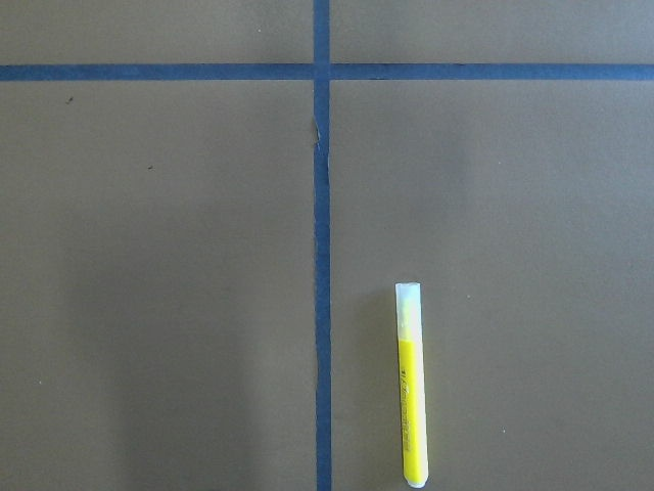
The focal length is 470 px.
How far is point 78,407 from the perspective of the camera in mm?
311

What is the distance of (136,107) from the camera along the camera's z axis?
11.88 inches

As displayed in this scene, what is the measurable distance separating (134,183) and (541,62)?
275 millimetres

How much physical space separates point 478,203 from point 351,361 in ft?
0.44

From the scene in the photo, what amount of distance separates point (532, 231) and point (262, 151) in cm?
18.6

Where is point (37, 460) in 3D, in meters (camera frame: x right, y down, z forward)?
(-0.193, 0.144, 0.312)

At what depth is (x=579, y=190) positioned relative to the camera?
313 millimetres

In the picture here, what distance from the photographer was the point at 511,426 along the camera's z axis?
32.0 centimetres

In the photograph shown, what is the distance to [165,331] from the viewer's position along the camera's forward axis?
0.31m

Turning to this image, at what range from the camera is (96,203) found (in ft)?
1.00

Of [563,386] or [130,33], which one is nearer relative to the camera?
[130,33]

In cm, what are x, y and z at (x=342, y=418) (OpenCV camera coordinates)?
(1.0, 11.7, 31.6)

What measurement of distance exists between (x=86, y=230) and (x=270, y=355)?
0.472 ft

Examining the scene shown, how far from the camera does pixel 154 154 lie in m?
0.30

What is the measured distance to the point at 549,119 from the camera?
310 mm

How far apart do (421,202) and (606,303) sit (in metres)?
0.14

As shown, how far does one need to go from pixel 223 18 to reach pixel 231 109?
0.06 metres

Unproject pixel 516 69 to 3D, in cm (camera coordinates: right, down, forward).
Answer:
(12.3, -11.4, 30.7)

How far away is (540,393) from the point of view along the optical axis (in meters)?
0.32
